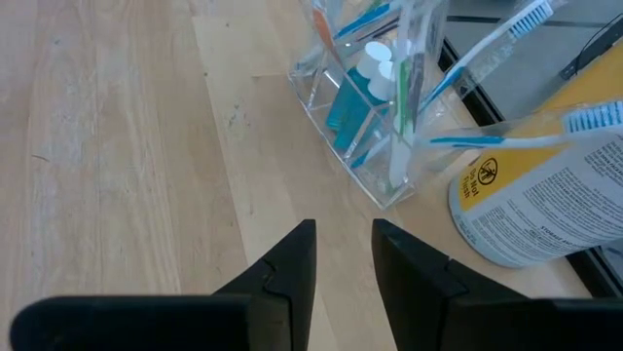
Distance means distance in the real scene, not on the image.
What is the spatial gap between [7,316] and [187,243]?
0.11 m

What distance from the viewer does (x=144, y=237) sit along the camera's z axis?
0.740 feet

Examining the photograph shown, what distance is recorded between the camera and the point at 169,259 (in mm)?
222

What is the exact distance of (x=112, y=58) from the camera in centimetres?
29.7

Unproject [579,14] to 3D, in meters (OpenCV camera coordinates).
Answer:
(2.351, -1.435, 2.746)

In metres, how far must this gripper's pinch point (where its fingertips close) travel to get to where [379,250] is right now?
0.02

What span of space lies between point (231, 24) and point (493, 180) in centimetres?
31.7

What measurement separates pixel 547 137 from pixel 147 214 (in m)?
0.28

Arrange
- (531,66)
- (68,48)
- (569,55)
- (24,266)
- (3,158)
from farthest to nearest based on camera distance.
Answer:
(569,55) → (531,66) → (68,48) → (3,158) → (24,266)

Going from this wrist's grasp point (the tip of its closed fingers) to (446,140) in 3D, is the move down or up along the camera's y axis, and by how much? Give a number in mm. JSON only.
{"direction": "up", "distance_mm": 47}

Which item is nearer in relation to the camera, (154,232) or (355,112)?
(154,232)

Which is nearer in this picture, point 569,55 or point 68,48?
point 68,48

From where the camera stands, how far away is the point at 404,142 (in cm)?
24.8

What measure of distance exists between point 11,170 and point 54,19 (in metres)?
0.17

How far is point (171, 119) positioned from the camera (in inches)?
11.01

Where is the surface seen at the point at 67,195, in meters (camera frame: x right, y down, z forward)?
(-0.179, 0.013, 0.227)

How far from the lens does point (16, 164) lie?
229mm

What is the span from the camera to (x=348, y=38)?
0.27 metres

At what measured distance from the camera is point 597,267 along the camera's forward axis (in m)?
0.29

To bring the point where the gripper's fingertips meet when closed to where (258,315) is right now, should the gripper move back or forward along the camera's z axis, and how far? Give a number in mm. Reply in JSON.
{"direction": "back", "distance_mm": 72}

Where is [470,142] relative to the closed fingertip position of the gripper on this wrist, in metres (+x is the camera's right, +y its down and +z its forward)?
(0.103, -0.043, 0.117)

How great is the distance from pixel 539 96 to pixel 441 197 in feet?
7.35

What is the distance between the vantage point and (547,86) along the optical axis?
209.9 centimetres

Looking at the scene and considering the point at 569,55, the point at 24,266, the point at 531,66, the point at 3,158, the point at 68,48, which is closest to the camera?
the point at 24,266

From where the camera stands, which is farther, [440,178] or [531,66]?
[531,66]

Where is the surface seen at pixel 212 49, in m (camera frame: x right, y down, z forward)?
(-0.107, -0.136, 0.334)

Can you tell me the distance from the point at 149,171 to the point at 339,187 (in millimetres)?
160
